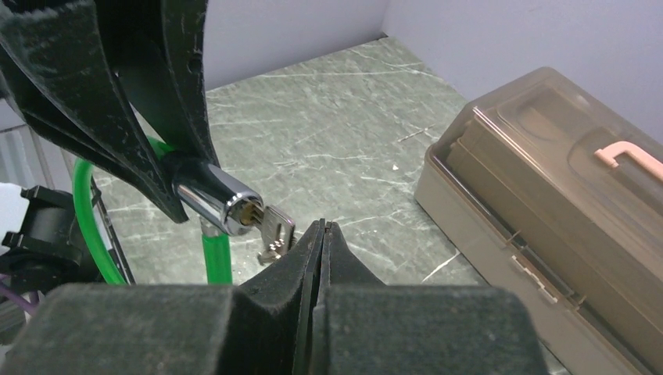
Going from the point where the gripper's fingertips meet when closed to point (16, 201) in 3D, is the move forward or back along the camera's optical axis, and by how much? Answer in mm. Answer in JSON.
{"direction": "forward", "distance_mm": 160}

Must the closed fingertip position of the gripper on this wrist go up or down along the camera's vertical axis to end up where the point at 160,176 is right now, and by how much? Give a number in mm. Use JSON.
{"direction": "up", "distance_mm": 23}

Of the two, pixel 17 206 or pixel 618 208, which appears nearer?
pixel 17 206

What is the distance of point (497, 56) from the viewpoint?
655 millimetres

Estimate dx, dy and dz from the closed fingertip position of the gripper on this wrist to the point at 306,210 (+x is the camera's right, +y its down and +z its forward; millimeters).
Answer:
(-42, 20, 383)

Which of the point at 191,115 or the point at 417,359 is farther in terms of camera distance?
the point at 191,115

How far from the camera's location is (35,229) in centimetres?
31.3

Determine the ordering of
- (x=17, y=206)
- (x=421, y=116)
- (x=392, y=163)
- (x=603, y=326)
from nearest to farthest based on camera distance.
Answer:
(x=17, y=206)
(x=603, y=326)
(x=392, y=163)
(x=421, y=116)

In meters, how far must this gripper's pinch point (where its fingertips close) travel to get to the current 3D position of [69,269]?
0.338

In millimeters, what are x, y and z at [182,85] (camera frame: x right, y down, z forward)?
(-63, -41, 136)

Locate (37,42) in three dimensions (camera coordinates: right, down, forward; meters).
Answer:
(-0.076, -0.036, 0.085)

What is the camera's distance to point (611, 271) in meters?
0.355

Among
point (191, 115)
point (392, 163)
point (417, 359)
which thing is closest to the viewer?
point (417, 359)

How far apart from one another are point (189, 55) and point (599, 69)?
631 millimetres

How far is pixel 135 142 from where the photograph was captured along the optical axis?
0.132 meters

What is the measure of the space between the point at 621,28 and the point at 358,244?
1.631 feet

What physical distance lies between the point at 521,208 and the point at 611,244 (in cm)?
9.4

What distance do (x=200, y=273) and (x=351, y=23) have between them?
0.639 m

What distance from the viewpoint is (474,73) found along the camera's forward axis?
71.3cm

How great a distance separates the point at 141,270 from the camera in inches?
17.52

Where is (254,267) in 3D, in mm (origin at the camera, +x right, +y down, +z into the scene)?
(-115, 113, 470)

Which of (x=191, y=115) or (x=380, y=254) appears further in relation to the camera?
(x=380, y=254)

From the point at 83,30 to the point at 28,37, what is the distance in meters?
0.013

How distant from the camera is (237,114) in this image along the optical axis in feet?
2.046

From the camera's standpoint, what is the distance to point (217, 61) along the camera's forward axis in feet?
2.130

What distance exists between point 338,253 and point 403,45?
830 millimetres

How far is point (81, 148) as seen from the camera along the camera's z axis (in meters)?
0.148
